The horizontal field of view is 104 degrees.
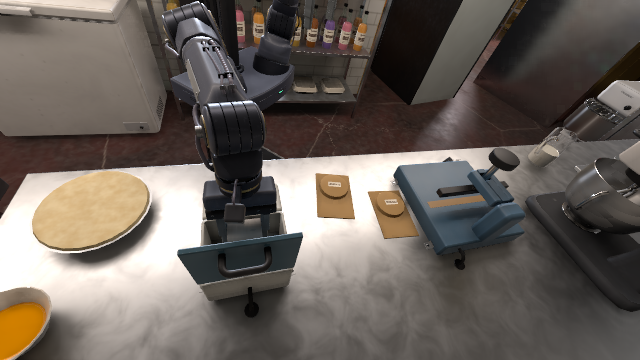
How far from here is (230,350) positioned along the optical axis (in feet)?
1.454

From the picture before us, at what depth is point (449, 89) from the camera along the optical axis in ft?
9.889

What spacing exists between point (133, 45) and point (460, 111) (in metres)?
3.161

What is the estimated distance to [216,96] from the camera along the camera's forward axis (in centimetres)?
34.1

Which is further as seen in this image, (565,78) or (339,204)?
(565,78)

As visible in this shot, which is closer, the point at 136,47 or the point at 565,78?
the point at 136,47

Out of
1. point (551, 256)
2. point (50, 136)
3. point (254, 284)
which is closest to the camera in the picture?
point (254, 284)

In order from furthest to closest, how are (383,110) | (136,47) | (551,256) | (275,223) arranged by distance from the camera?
(383,110)
(136,47)
(551,256)
(275,223)

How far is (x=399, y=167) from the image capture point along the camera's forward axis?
2.479 feet

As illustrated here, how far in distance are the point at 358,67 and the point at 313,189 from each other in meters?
2.281

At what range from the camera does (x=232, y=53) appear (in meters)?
1.007

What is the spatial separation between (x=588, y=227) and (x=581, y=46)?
10.254 ft

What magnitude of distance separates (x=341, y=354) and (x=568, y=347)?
0.503m

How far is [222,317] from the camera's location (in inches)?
18.62

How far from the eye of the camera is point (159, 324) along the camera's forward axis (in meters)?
0.450

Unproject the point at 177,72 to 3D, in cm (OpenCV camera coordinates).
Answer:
(-125.0, -94.3, 222.2)

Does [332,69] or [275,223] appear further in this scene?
[332,69]

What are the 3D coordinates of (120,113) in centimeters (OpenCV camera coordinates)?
(-135.8, -45.3, 172.4)

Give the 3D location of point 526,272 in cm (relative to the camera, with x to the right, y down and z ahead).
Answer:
(53.0, 23.7, 65.0)

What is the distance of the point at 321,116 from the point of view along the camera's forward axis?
246.5 cm

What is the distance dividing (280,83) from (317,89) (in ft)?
4.600

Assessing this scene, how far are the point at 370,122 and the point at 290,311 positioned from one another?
2.277 meters

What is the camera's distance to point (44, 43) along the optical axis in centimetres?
134.0
